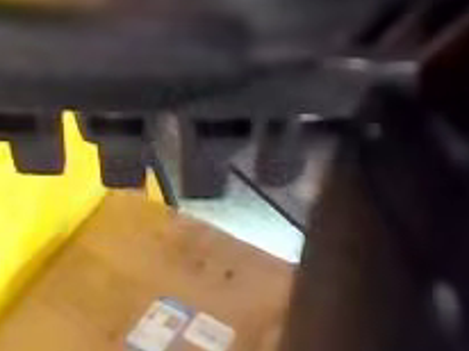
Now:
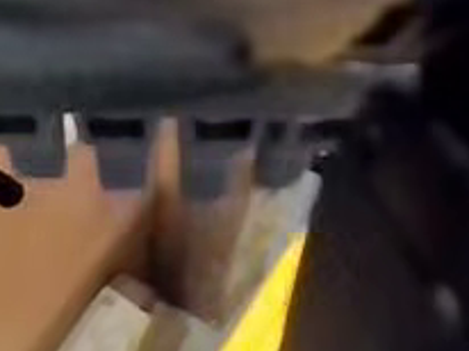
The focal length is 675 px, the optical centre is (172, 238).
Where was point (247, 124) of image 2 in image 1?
on the gripper
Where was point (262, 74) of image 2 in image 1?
on the gripper
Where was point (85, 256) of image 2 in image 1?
out of view
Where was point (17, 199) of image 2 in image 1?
out of view
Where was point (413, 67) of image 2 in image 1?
on the gripper
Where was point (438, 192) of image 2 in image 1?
on the gripper
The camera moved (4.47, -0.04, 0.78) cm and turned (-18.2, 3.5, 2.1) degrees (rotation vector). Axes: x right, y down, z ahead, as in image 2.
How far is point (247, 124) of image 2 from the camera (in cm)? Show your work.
Match in image 1: it moves with the camera, so can't triangulate
Depth by eye ~ 9.2 cm
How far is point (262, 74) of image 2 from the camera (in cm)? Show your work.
Match in image 1: it moves with the camera, so can't triangulate
Depth by eye ~ 6.3 cm
